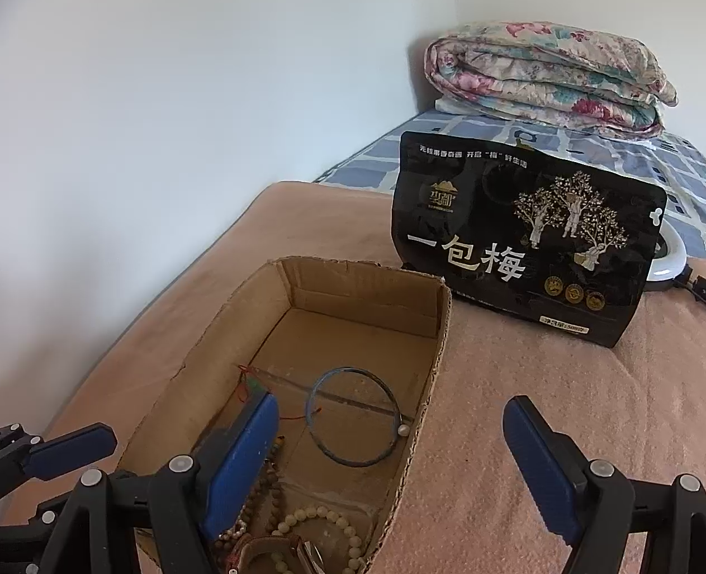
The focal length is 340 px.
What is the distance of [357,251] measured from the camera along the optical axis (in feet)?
1.334

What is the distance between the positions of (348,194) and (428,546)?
1.505 feet

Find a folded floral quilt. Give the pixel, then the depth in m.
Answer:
(547, 76), 0.696 m

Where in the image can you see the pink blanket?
[636, 417]

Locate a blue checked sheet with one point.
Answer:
(692, 176)

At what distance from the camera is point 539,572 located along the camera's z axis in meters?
0.131

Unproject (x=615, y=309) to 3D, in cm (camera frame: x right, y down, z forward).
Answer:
(21.0, 1.6, 21.7)

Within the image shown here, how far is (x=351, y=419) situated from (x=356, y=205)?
321 millimetres

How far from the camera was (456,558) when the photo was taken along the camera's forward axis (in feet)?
0.505

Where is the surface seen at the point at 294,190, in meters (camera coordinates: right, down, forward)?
(-0.095, -0.154, 0.531)

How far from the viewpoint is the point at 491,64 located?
0.748 m

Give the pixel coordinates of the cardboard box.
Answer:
(438, 350)

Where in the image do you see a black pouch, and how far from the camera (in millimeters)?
[525, 243], 258 millimeters

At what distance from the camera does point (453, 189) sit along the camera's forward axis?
27.9 cm

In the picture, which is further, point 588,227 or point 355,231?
point 355,231

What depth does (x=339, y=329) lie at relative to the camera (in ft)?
1.019

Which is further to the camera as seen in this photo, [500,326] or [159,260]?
[159,260]

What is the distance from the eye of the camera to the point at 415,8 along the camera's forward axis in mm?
781

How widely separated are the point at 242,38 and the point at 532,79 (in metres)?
0.754

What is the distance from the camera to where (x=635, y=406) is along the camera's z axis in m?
0.194

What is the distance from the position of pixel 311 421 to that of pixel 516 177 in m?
0.249

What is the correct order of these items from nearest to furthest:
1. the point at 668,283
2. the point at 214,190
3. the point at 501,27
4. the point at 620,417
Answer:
the point at 620,417
the point at 668,283
the point at 214,190
the point at 501,27

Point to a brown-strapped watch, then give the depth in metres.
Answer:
(295,568), 0.158 metres
